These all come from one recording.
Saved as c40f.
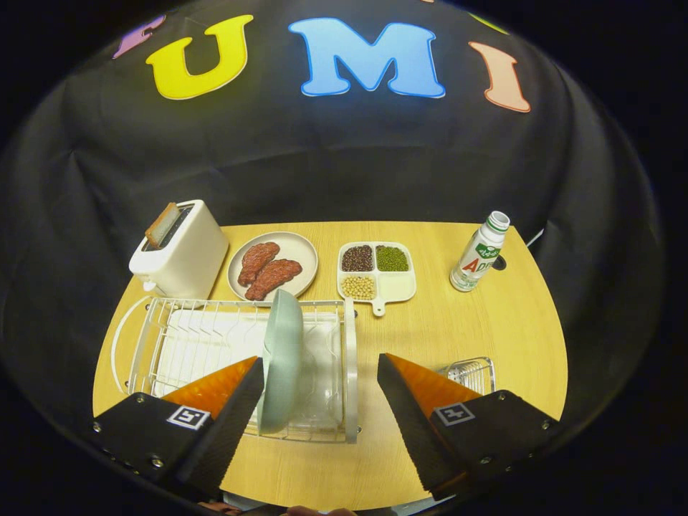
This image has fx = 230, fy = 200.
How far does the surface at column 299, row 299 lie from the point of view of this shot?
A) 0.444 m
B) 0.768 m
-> A
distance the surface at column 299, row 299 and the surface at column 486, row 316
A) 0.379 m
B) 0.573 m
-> A
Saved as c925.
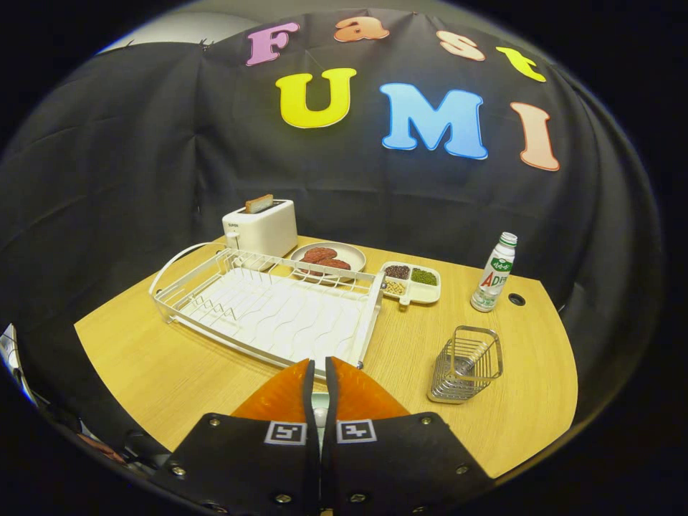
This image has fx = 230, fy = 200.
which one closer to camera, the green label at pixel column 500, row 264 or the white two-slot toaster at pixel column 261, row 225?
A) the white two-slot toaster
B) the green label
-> B
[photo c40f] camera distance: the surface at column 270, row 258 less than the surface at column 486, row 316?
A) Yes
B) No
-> B
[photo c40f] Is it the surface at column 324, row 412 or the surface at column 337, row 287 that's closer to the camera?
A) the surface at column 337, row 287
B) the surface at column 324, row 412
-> B
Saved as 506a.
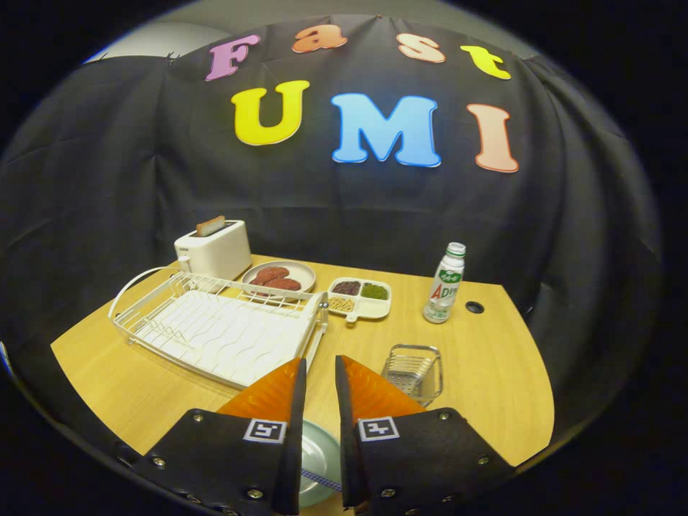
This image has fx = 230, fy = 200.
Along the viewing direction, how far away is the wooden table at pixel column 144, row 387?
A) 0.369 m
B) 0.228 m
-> B
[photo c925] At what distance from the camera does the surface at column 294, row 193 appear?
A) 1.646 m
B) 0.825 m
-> B
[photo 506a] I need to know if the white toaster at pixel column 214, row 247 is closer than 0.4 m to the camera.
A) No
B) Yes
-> A
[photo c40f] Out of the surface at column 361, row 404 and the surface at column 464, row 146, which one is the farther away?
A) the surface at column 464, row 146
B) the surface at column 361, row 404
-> A
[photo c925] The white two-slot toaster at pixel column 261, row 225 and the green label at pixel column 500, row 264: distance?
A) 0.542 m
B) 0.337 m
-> A
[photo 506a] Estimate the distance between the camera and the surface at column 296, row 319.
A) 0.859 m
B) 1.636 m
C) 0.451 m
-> C
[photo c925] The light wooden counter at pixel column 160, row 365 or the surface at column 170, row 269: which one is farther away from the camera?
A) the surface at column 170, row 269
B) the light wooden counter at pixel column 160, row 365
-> A
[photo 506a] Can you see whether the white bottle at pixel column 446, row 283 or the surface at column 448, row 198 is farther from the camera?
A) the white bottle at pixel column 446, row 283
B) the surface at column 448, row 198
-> B
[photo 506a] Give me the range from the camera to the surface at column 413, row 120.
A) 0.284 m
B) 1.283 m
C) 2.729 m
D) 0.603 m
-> D
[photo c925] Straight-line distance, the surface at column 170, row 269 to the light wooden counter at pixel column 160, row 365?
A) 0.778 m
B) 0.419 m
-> B
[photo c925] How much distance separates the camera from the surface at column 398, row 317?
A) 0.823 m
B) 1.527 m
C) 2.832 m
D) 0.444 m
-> D
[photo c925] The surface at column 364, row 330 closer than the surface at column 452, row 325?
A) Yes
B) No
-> A
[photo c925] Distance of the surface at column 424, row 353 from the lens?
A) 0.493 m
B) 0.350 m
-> B
